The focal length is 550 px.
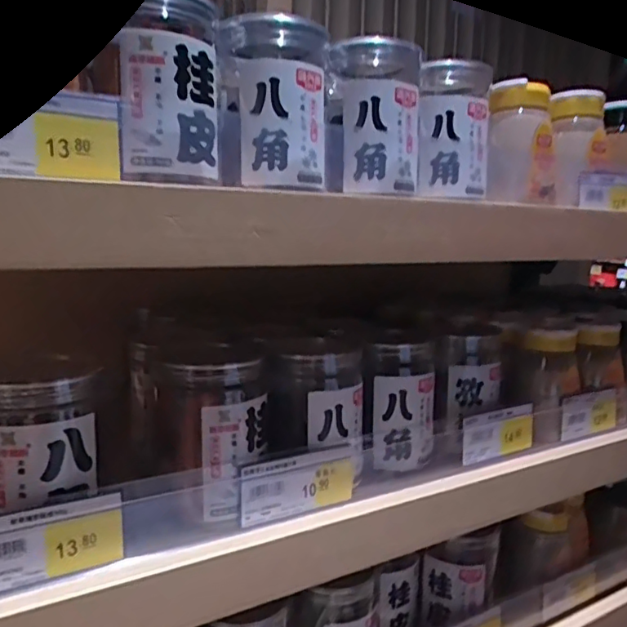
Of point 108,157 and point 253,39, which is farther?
point 253,39

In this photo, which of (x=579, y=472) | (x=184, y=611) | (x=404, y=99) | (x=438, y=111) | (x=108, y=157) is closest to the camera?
(x=108, y=157)

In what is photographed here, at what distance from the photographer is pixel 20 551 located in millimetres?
275

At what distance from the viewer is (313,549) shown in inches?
13.94

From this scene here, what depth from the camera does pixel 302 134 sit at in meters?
0.324

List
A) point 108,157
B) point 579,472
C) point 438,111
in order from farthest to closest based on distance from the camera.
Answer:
point 579,472, point 438,111, point 108,157

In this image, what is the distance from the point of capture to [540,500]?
0.446m

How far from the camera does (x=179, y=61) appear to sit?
28.6 cm

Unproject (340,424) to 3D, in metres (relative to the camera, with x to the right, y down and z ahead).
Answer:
(0.018, 0.073, 0.366)

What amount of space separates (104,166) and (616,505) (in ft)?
2.004

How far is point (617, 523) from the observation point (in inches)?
23.57

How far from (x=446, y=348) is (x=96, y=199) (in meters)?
0.298

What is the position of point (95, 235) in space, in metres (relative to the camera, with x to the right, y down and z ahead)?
(-0.100, -0.036, 0.254)

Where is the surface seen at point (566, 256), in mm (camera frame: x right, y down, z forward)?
(193, -43, 424)

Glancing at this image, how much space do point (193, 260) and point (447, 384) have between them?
9.93 inches

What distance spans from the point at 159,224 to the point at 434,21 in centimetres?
19.8

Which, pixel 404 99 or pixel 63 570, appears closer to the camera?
pixel 63 570

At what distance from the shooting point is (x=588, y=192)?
1.466 feet

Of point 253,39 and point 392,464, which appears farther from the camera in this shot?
point 392,464

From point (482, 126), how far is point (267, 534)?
31.3 centimetres

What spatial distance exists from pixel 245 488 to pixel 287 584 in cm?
7.1

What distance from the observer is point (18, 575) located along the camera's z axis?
0.900 feet

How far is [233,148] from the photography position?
328 mm
